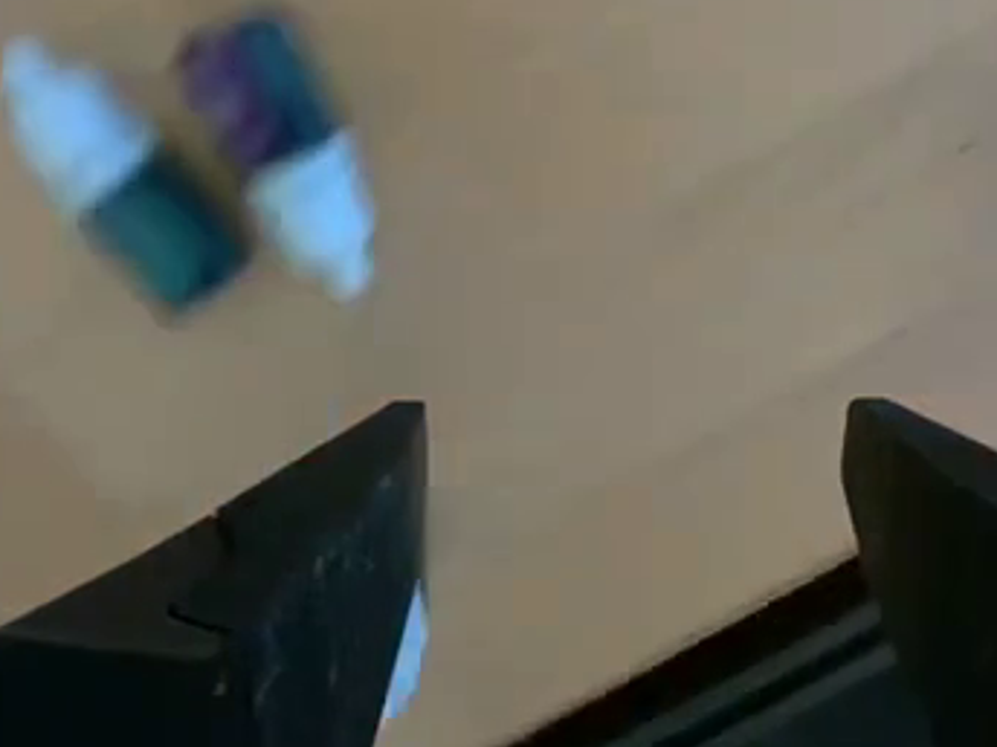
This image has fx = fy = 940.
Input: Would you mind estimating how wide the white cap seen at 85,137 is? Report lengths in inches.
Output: I'd say 0.8 in.
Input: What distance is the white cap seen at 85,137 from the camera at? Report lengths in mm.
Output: It's 160 mm away.
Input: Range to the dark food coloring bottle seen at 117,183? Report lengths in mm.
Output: Its depth is about 160 mm.
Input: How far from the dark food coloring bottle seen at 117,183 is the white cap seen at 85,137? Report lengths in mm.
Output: Around 10 mm.
